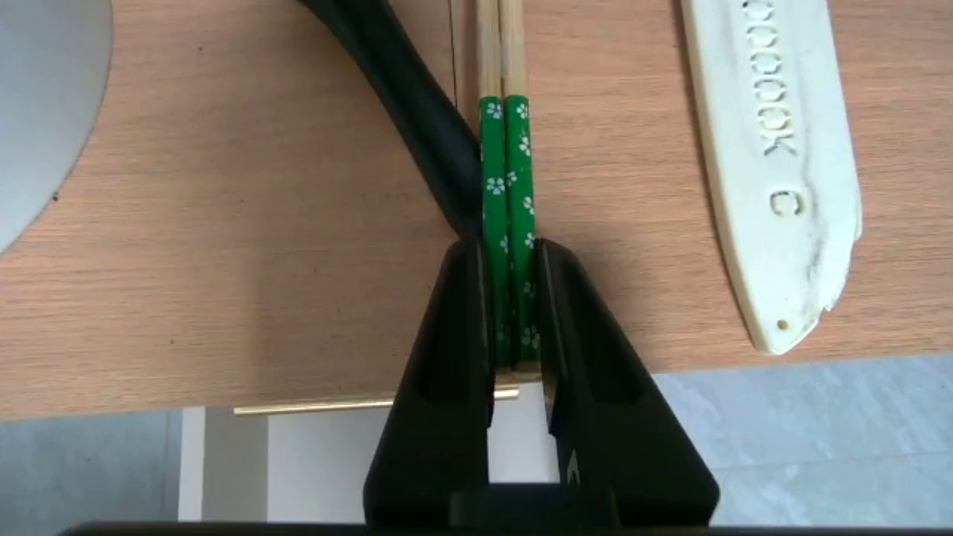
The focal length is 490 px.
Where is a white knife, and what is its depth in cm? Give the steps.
Pixel: (782, 164)
Endpoints: (707, 181), (854, 155)
Apparent size = sqrt((854 - 707)^2 + (181 - 155)^2) = 149 px
Real size ≈ 5.0 cm
Depth = focal length * real size / apparent size = 490 * 5.0 / 149 = 16.4 cm
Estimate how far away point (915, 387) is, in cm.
85.0
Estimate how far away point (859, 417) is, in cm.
83.7
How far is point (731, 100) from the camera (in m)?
0.16
